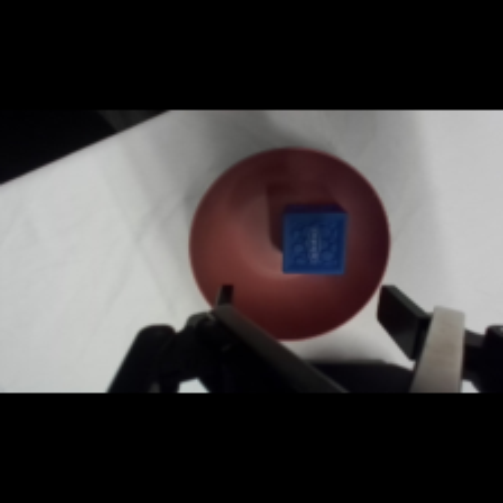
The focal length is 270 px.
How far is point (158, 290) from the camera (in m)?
0.303
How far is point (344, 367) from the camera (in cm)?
31.9
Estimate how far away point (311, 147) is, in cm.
26.5
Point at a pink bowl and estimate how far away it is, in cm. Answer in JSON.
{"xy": [236, 227], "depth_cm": 27.9}
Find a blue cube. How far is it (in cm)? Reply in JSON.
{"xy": [315, 239], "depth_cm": 23.0}
